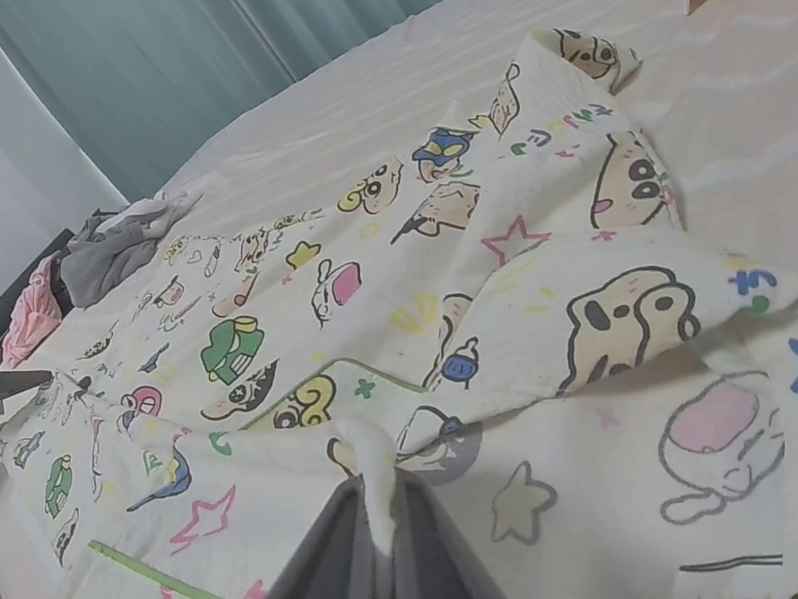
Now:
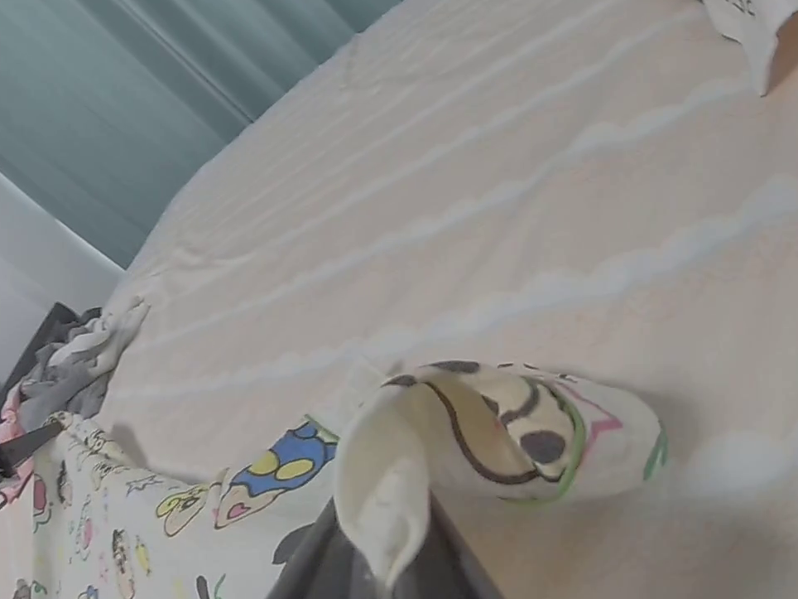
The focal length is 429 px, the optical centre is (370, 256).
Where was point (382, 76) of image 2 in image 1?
[441, 33]
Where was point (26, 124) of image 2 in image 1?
[75, 51]
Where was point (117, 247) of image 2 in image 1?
[134, 185]
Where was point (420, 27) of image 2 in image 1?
[475, 5]
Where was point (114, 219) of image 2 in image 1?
[137, 159]
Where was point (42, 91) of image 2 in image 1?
[99, 21]
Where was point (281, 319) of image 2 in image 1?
[367, 145]
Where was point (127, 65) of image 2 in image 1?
[189, 10]
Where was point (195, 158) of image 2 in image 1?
[233, 109]
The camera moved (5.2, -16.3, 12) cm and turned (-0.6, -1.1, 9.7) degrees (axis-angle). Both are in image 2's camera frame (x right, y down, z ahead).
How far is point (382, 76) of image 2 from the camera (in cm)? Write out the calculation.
Same point in image 1: (441, 33)
Lens distortion: too large to triangulate
Estimated depth ~ 56.2 cm
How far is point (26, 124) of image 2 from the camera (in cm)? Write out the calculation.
Same point in image 1: (75, 51)
Lens distortion: too large to triangulate
Estimated depth ~ 179.0 cm
